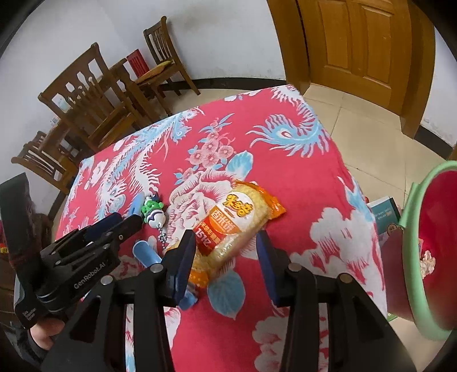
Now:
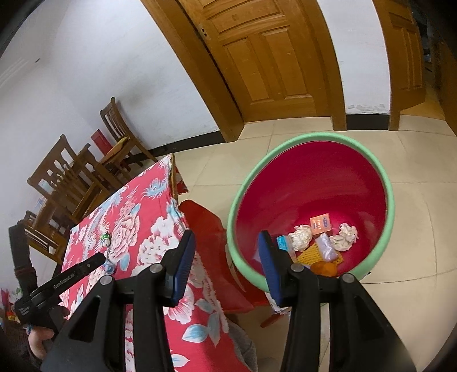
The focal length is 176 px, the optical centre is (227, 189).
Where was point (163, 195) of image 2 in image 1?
[318, 154]
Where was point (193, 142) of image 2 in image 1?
[249, 83]
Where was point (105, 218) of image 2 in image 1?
[148, 157]
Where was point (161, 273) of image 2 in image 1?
on the gripper
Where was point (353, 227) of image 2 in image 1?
[434, 259]
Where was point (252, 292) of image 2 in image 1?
hidden
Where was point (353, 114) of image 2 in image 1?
[424, 128]
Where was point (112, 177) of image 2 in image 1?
[145, 100]
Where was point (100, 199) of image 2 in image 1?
[127, 123]
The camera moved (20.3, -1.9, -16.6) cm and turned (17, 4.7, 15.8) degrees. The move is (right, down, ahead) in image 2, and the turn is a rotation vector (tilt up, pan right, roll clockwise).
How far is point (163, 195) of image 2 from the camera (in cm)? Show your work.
Match in image 1: (318, 154)
Lens distortion: too large to triangulate
Estimated depth ~ 33.8 cm
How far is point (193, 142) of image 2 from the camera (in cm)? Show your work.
Match in image 1: (249, 83)
Lens distortion: too large to triangulate
Estimated depth ~ 162.7 cm
